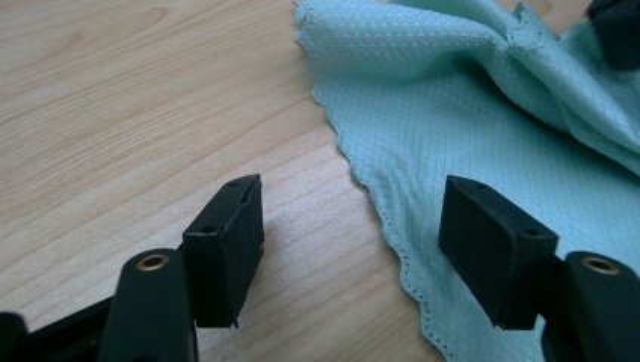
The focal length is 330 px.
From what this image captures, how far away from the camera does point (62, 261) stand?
0.104 meters

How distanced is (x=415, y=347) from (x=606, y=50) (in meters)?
0.110

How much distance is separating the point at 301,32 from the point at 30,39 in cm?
13.9

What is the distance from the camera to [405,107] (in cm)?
13.6

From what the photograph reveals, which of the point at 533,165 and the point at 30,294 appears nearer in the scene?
the point at 30,294

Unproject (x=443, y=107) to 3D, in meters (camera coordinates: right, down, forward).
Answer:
(0.050, -0.030, 0.134)

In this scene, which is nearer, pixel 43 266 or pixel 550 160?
pixel 43 266

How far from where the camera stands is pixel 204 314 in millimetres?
69

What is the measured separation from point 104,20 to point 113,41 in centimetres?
1.9

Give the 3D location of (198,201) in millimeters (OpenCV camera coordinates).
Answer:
(-43, 7, 115)

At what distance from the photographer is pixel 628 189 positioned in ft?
0.382

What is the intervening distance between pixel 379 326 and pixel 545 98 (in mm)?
106

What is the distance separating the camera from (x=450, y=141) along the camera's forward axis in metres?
0.128

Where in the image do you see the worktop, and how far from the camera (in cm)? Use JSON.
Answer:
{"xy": [113, 113], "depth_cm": 13.6}

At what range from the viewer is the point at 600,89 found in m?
0.100

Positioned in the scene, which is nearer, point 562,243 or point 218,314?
point 218,314

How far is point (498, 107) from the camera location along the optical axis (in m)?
0.136

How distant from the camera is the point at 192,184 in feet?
0.389
